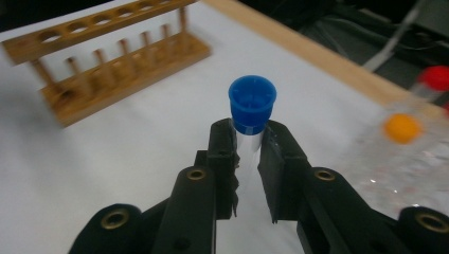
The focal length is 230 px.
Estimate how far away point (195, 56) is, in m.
0.362
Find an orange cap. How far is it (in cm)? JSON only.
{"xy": [402, 129], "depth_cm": 15.6}
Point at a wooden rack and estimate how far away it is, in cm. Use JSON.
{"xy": [78, 95], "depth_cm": 29.5}
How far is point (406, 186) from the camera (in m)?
0.186
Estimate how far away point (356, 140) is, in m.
0.297
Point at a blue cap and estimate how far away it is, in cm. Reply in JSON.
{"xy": [251, 89], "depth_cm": 7.1}
